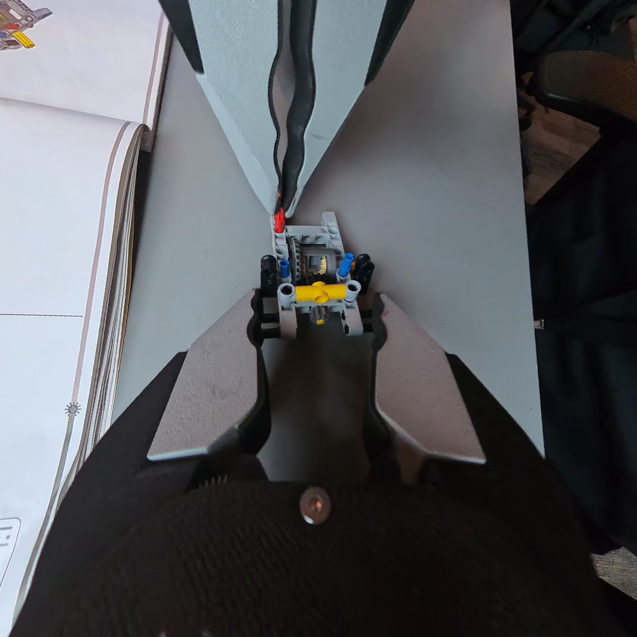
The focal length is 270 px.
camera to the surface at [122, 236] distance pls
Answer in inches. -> about 5.4 inches
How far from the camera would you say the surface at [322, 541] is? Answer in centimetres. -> about 4.5 centimetres
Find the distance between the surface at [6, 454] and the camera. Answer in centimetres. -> about 11.1 centimetres
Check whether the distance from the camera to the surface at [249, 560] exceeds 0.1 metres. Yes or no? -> no
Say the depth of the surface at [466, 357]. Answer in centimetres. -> about 16.9 centimetres
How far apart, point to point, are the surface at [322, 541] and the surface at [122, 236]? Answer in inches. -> about 6.3 inches
